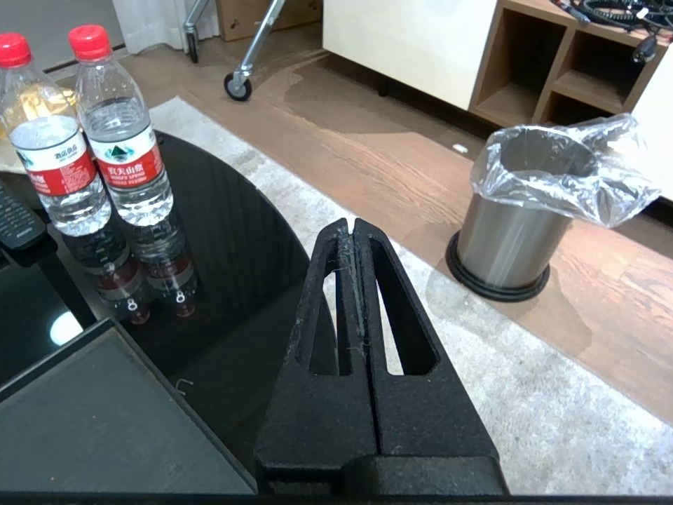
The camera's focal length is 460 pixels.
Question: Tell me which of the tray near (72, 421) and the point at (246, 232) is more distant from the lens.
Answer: The point at (246, 232).

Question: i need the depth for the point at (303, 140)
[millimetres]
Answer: 1443 millimetres.

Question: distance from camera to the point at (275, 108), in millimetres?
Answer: 1572 millimetres.

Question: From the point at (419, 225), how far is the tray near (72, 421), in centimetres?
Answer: 95.9 centimetres.

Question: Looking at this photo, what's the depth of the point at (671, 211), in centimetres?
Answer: 125.5 centimetres.

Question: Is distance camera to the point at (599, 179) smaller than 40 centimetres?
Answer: No.

